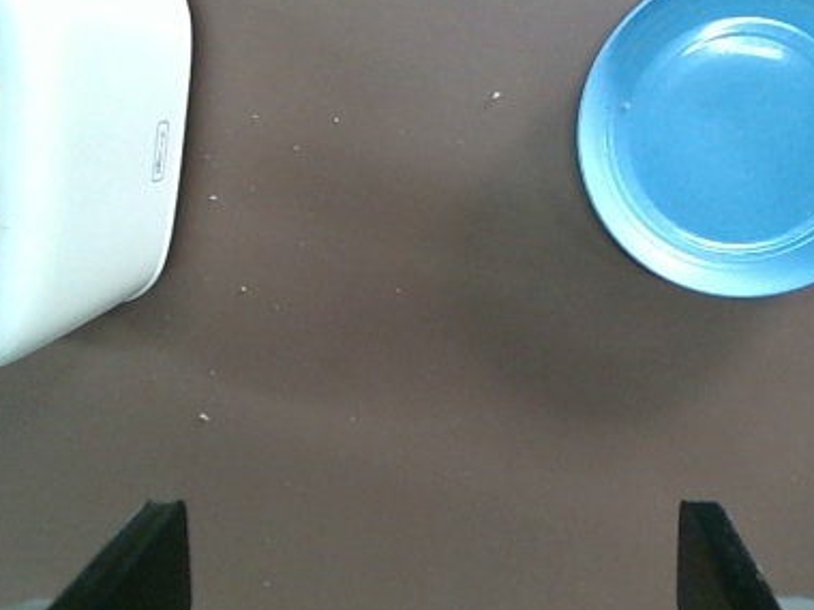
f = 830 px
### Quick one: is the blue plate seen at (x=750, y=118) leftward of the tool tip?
No

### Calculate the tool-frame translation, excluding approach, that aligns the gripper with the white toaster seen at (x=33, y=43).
Left: 7.8 in, then up: 4.6 in

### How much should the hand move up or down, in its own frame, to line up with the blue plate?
Up: 3.3 in

